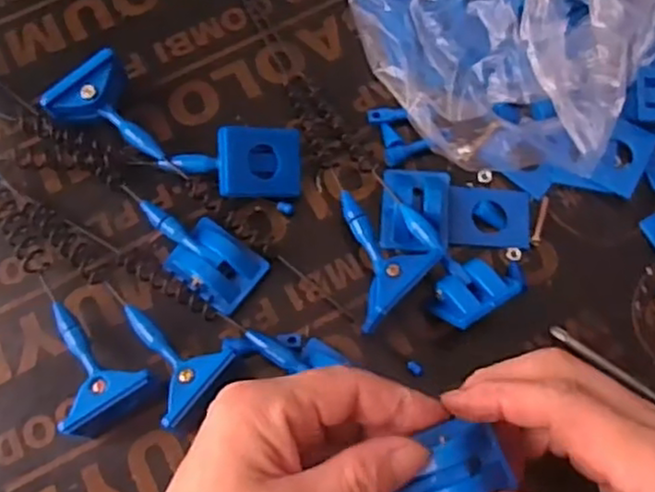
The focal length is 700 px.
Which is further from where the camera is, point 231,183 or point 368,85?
point 368,85

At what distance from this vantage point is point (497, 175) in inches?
14.65

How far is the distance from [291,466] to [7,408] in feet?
0.548

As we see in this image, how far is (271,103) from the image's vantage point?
39.3 centimetres

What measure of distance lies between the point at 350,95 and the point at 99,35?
6.00 inches

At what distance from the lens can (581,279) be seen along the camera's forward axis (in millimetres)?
355

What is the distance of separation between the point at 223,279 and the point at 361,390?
0.111 m

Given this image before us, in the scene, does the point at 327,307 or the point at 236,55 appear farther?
the point at 236,55

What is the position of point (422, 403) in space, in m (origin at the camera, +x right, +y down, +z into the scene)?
(0.037, 0.061, 0.270)

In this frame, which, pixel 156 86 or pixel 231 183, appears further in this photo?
pixel 156 86

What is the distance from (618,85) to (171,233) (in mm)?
228

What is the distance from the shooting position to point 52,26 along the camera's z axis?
406mm

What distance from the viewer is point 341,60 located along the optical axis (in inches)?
15.60

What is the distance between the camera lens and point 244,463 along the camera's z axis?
0.774 feet

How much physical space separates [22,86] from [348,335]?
0.233 m

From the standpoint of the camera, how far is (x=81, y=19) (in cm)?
40.7

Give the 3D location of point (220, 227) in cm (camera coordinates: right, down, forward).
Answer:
(-5.5, -0.9, 35.8)

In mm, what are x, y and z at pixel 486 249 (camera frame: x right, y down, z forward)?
(81, 2, 359)

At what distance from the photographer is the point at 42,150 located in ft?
1.215

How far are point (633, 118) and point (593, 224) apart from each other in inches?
2.47

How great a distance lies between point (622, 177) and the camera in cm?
36.7
